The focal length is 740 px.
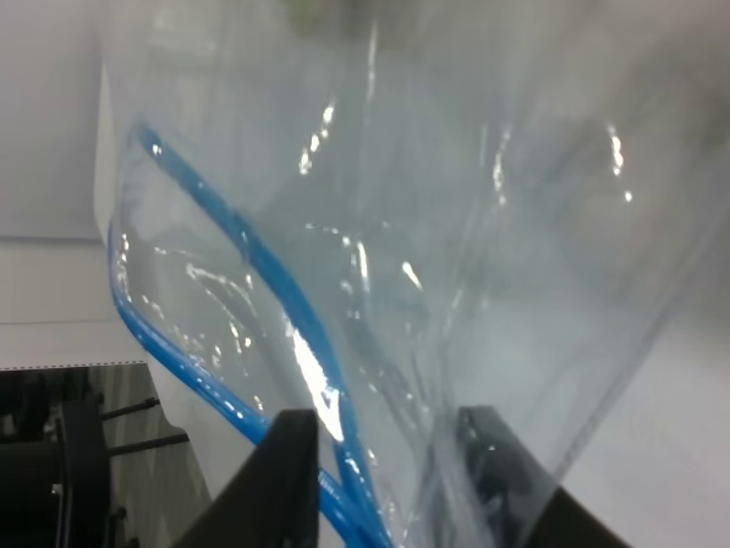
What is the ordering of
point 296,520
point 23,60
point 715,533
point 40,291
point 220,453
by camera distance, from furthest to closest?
point 40,291 > point 23,60 > point 220,453 > point 715,533 > point 296,520

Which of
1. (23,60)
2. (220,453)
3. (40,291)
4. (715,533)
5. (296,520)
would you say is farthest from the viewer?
(40,291)

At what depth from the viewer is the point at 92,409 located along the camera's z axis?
22.74 inches

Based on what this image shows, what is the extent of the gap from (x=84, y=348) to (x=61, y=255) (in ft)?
0.767

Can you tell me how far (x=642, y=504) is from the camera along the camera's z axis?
0.165 m

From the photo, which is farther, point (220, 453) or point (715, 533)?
point (220, 453)

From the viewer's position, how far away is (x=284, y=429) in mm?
106

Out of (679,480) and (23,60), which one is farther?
(23,60)

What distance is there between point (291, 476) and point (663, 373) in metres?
0.099

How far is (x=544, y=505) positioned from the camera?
0.288 ft

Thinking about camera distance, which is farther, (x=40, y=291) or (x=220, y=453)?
(x=40, y=291)

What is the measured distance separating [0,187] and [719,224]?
31.66 inches

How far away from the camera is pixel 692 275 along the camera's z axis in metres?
0.155

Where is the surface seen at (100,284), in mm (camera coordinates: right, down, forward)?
(-472, 19, 1338)

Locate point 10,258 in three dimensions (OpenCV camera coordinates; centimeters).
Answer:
(-59.3, -2.6, 125.7)

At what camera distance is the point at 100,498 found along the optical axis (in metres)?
0.532

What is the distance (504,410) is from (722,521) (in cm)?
7.1

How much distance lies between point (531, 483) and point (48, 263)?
1315mm

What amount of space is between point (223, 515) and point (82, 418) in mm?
524

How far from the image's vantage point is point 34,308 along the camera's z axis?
1339 millimetres

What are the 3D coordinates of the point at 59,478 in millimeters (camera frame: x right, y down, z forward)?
(-219, 147, 539)

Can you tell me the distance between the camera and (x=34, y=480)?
21.45 inches

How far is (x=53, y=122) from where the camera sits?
756 mm
